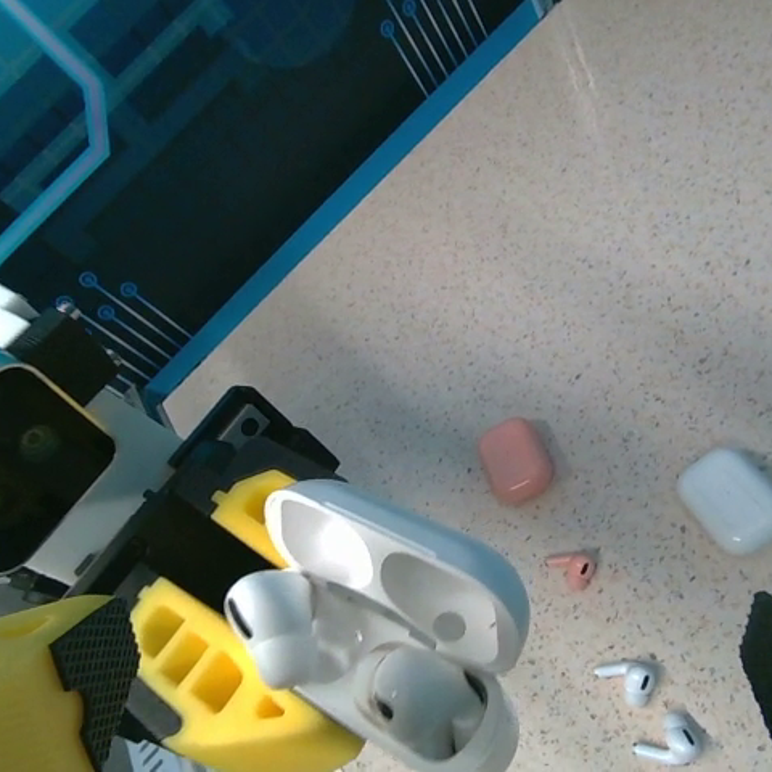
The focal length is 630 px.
Query: If a right-to-left scan line sweeps across the photo, does it pass the gripper before or after the white earbud near <681, 730>?
A) before
B) after
Result: B) after
Query: Measuring the gap starting at the white earbud near <681, 730> and ending at the gripper, which direction would the ruler point, from the camera's view, right or left?
A) right
B) left
Result: B) left
